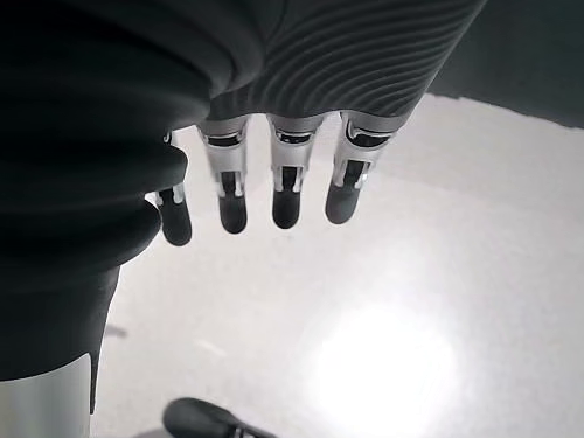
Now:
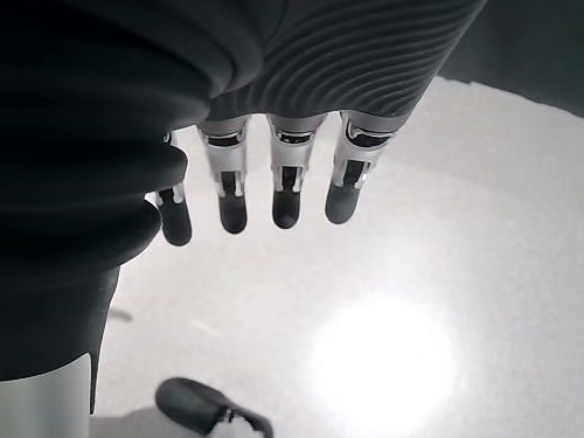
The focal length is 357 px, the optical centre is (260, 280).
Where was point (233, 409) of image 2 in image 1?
[242, 428]
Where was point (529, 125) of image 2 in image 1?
[519, 136]
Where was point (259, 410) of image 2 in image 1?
[268, 428]
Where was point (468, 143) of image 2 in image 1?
[461, 155]
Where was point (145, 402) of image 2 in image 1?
[152, 424]
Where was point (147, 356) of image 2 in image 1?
[153, 377]
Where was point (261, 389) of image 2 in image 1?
[268, 406]
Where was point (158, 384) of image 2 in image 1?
[165, 406]
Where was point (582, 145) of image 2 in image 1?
[570, 153]
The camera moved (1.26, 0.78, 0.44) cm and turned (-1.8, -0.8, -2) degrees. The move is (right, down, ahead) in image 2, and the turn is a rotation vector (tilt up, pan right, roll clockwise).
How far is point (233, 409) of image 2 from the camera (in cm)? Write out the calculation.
In image 1: (242, 428)
Lens distortion: small
With the camera's turn undone = (242, 428) rotated by (1.8, 0.8, 2) degrees = (242, 414)
Parallax in x = 242 - 233 = 9 px, too small to triangulate
Depth by eye ≈ 52.8 cm
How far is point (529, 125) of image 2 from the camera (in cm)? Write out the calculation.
In image 1: (519, 136)
Lens distortion: small
With the camera's turn undone = (519, 136) rotated by (1.8, 0.8, 2) degrees = (535, 131)
Parallax in x = 535 - 529 = 6 px, too small to triangulate
Depth by eye ≈ 62.0 cm
